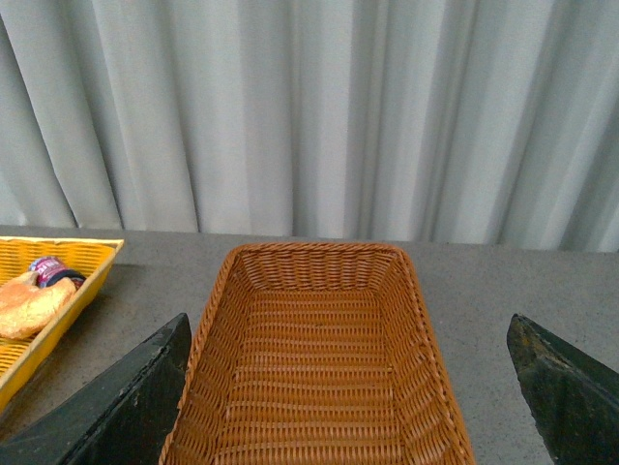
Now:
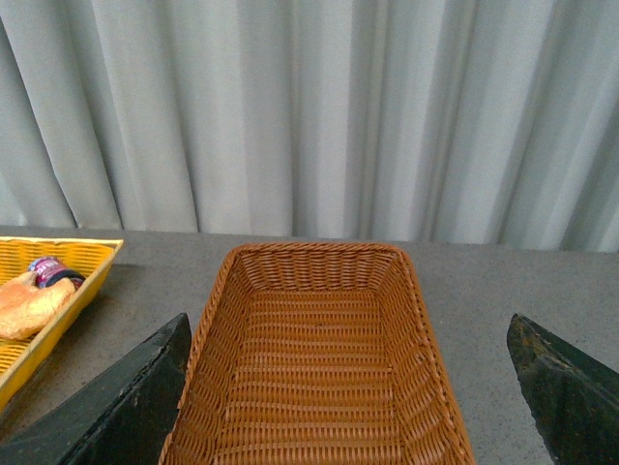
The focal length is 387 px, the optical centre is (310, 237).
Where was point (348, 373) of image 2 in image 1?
[348, 372]
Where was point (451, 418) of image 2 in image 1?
[451, 418]
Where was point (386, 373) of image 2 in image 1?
[386, 373]
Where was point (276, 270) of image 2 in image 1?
[276, 270]
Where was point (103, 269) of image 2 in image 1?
[103, 269]
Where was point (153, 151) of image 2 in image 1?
[153, 151]
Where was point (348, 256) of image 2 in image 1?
[348, 256]
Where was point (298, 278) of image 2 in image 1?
[298, 278]
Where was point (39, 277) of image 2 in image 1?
[39, 277]
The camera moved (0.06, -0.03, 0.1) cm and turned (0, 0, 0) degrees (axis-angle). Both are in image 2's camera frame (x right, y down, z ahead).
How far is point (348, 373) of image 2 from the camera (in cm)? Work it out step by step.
Match in image 1: (348, 372)
Lens distortion: small
Corrected for the turn = (348, 372) rotated by (0, 0, 0) degrees = (348, 372)
Disparity in y = 372 - 373 = -1 px, too small to triangulate
Estimated depth ≈ 41.5 cm
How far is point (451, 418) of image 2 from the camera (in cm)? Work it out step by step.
Match in image 1: (451, 418)
Lens distortion: small
Corrected for the turn = (451, 418) rotated by (0, 0, 0) degrees = (451, 418)
Disparity in x = 451 - 451 = 0 px, too small to triangulate
Estimated depth ≈ 31.4 cm
